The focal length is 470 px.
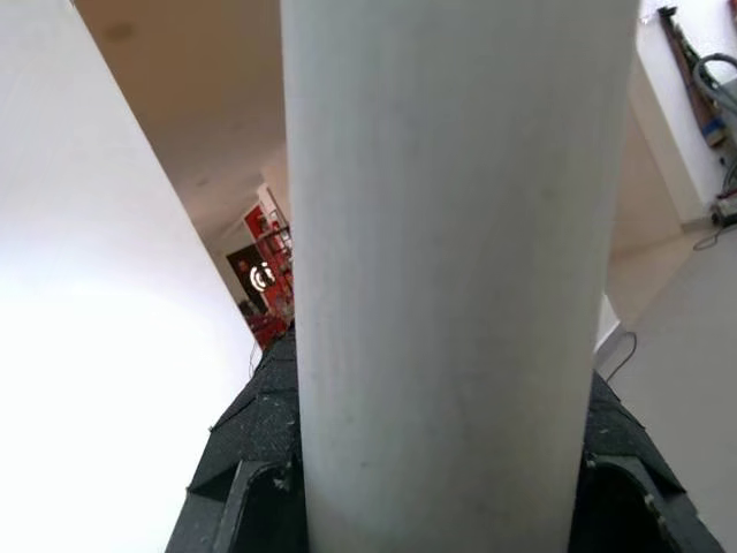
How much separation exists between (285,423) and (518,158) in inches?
1.80

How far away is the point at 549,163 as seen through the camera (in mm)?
52

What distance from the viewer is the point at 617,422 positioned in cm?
6.7

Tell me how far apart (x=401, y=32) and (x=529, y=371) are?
4.2cm

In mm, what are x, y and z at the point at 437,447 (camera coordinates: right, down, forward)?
(8, 21, 55)

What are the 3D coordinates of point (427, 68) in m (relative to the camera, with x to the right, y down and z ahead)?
(0.007, -0.022, 0.051)

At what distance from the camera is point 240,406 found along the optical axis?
68mm

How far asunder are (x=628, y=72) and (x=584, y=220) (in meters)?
0.018

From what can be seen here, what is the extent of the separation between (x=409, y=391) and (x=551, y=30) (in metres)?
0.043

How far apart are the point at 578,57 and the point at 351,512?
5.9cm

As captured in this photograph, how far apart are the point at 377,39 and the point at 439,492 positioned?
0.053 m

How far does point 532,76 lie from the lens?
5.0 cm

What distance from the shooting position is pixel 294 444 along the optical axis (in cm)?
6.2

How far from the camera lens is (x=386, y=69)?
0.052 metres

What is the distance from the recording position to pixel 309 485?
6.0 cm

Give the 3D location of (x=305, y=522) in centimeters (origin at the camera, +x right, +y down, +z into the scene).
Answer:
(-0.8, 3.3, 6.1)

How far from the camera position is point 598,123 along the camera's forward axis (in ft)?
0.173

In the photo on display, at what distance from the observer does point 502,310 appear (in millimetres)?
56
